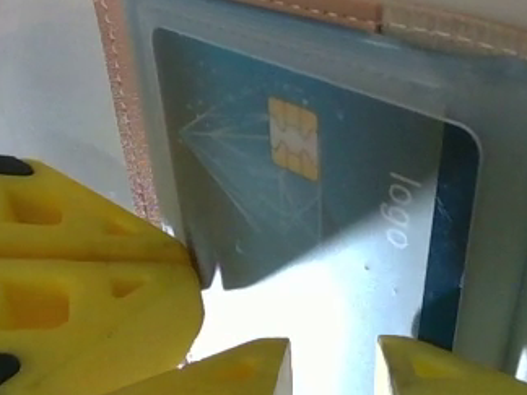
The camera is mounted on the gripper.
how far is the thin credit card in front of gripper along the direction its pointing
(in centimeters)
0.6
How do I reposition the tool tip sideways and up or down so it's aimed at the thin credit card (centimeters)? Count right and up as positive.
(-0.1, 2.6)
